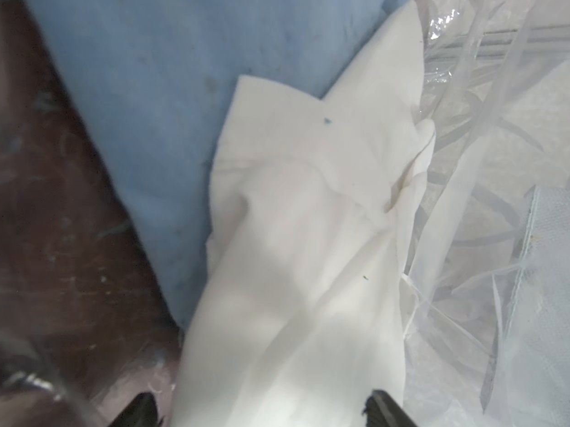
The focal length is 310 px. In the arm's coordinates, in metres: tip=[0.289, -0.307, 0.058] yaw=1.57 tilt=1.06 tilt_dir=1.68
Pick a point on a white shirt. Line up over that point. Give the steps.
White shirt: at (300, 268)
Where the gripper would land: (249, 399)
Offset right in the image ≈ 0.024 m
Offset up in the image ≈ 0.034 m
Image right, in the arm's axes = (cos(yaw), sin(yaw)) = (cos(1.57), sin(1.57)) = (0.001, 1.000)
Image up, in the arm's axes = (-sin(yaw), cos(yaw)) = (-1.000, 0.001)
Move = offset right × image right + offset up × image up = 0.024 × (0.001, 1.000) + 0.034 × (-1.000, 0.001) = (-0.034, 0.024) m
Target = tip + move = (0.289, -0.307) + (-0.034, 0.024) = (0.255, -0.283) m
Length of the move = √((-0.034)² + 0.024²) = 0.042 m
Already lined up (within 0.02 m)? 0.042 ≥ 0.02, so no
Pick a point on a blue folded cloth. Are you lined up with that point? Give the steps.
Blue folded cloth: at (182, 81)
Where the gripper would land: (249, 399)
Offset right in the image ≈ 0.005 m, ignoring height (the point only appears left of the landing spot because of the viewpoint)
Offset up in the image ≈ 0.087 m
Image right, in the arm's axes = (cos(yaw), sin(yaw)) = (cos(1.57), sin(1.57)) = (0.001, 1.000)
Image up, in the arm's axes = (-sin(yaw), cos(yaw)) = (-1.000, 0.001)
Move = offset right × image right + offset up × image up = 0.005 × (0.001, 1.000) + 0.087 × (-1.000, 0.001) = (-0.087, 0.005) m
Target = tip + move = (0.289, -0.307) + (-0.087, 0.005) = (0.202, -0.302) m
Length of the move = √((-0.087)² + 0.005²) = 0.087 m
Lined up (within 0.02 m)? 0.087 ≥ 0.02, so no
